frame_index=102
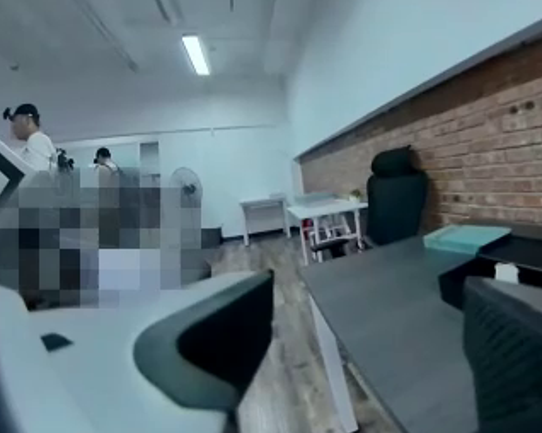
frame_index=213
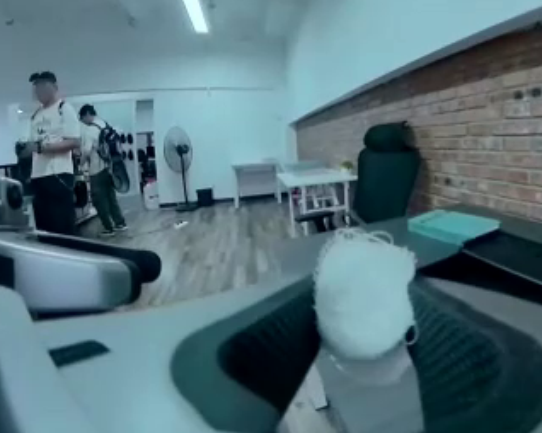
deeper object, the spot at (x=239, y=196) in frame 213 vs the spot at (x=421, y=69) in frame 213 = The spot at (x=239, y=196) in frame 213
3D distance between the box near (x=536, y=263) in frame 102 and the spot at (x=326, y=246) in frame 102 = 1.25 m
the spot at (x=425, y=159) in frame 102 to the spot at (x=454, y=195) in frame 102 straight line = 0.28 m
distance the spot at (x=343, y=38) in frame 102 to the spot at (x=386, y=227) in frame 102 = 1.52 m
